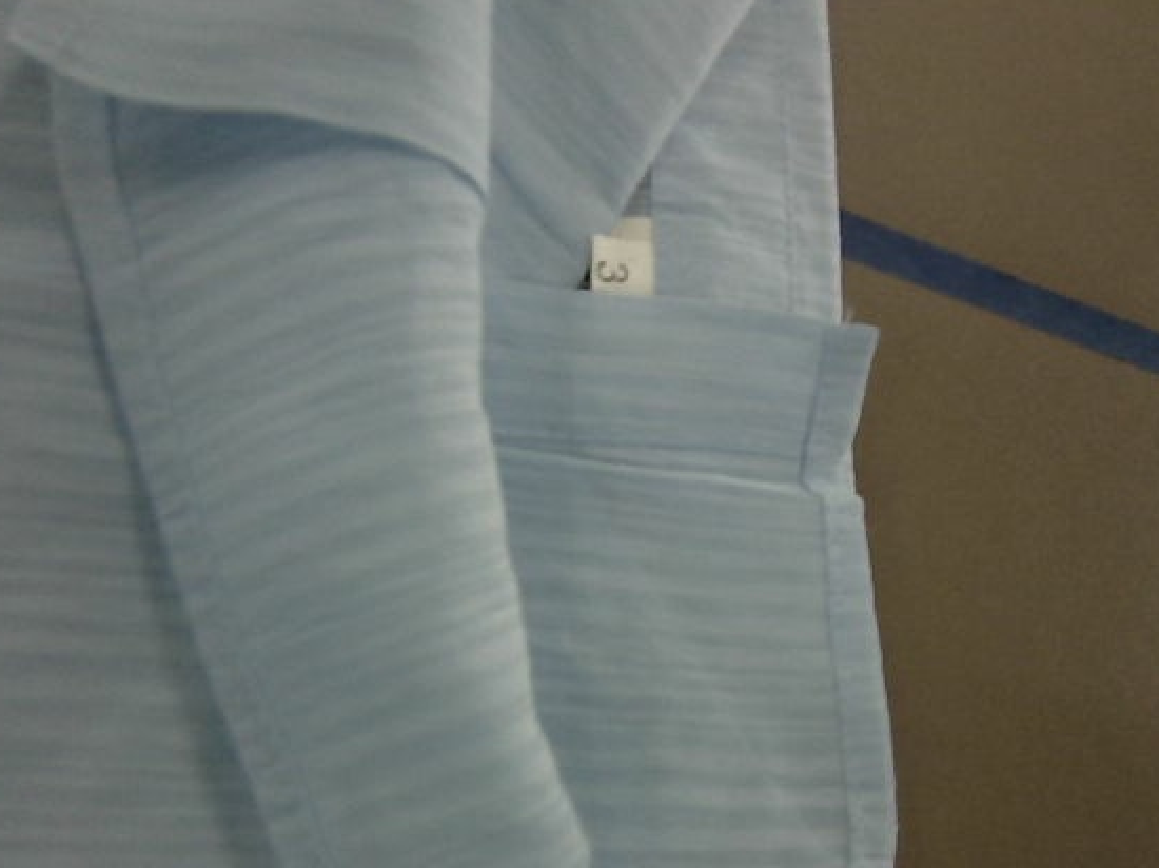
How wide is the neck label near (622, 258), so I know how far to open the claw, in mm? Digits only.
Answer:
12
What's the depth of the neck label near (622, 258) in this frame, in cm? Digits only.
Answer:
17.6
